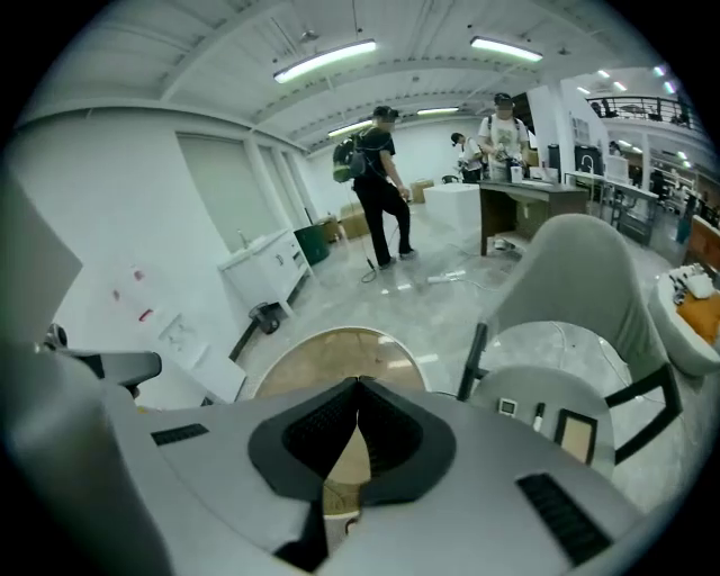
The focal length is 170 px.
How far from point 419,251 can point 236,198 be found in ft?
8.800

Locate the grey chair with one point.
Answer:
(584, 270)

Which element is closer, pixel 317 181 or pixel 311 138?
pixel 311 138

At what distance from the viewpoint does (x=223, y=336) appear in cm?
137.0

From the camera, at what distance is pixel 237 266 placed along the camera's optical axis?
146.7 cm

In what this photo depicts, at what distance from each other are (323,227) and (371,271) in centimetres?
209.6

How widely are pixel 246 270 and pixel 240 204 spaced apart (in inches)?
53.31

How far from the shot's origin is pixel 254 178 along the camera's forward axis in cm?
239.0

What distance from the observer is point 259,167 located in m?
2.341

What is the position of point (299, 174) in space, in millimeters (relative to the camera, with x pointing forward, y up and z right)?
(3774, 3124, -1595)

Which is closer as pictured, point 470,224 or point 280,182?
point 470,224

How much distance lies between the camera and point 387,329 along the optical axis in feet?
4.006

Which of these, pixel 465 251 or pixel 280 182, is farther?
pixel 280 182

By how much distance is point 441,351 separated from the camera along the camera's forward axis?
930mm

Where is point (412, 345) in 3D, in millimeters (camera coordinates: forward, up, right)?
(1033, -327, 326)

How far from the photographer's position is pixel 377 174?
4.584ft

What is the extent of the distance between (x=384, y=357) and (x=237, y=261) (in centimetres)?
165.3

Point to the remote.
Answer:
[507, 406]

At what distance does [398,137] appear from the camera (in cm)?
400.5
